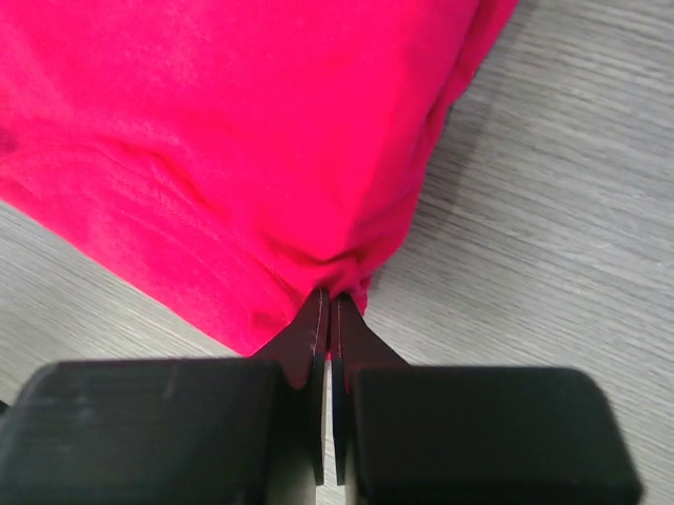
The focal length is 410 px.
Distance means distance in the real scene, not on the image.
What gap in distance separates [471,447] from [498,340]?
0.14 metres

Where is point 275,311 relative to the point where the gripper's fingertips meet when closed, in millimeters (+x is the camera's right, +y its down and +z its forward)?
(-23, 6, 17)

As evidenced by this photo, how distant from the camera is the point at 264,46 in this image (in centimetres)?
13.2

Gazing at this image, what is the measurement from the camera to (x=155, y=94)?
0.495 ft

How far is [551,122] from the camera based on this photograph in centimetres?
12.4

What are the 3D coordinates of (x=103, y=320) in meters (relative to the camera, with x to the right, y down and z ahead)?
(-0.137, 0.040, 0.239)

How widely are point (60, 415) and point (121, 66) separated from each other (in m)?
0.16

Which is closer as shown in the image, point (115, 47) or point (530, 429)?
point (530, 429)

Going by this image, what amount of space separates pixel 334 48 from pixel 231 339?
123mm

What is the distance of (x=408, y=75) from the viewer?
116mm

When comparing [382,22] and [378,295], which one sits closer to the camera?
[382,22]

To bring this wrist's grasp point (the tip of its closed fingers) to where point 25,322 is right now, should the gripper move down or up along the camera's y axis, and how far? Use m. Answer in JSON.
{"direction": "down", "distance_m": 0.029}

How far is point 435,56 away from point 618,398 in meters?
0.13

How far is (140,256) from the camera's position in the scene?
18.2cm

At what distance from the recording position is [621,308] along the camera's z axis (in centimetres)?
13.5

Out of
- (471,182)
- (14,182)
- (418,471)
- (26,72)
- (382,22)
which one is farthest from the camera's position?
(14,182)

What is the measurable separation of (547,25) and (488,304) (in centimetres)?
9.1

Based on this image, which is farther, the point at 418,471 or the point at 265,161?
the point at 265,161

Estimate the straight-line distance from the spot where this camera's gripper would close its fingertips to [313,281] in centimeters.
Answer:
1.2

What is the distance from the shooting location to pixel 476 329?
15.7 cm

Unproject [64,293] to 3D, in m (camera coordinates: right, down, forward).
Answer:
(-0.163, 0.025, 0.244)

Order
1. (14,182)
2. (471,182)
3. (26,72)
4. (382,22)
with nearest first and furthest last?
(382,22)
(471,182)
(26,72)
(14,182)

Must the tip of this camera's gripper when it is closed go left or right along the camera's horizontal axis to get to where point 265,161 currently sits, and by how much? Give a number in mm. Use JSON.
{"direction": "left", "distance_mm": 23}

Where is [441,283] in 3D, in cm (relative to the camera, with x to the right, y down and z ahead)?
(3.9, 1.2, 15.5)

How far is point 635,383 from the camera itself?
0.467ft

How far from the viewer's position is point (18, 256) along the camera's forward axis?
0.25 metres

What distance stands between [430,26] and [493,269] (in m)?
0.08
